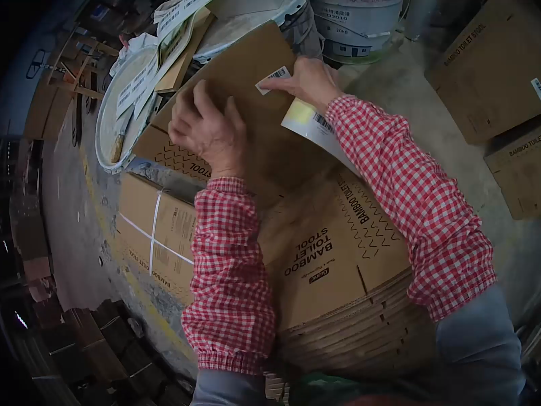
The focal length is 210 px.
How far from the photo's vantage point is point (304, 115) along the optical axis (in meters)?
0.308

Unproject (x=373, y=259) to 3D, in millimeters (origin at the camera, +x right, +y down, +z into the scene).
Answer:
(128, 72, 233)

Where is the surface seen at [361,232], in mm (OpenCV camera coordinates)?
(137, 44, 291)

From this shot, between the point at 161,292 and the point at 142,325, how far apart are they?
1.390ft

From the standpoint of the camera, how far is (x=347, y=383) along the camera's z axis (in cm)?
19.4

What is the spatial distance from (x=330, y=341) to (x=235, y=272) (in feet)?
0.528

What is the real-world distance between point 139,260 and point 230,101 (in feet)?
2.166

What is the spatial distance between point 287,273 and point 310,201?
9.54 inches

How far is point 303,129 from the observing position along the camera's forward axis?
0.311 m

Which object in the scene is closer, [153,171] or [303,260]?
[303,260]

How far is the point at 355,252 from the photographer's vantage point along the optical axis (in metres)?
0.267

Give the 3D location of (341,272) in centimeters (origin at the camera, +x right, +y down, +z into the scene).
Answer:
(9.5, 9.4, 25.8)

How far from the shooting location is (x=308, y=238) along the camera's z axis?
0.402m

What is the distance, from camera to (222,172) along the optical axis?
11.59 inches

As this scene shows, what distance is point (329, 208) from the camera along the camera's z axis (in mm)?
434

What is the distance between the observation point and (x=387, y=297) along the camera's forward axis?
201 mm

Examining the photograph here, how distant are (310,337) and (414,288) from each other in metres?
0.157

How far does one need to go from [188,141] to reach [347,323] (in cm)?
33.1

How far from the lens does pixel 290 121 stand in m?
0.323
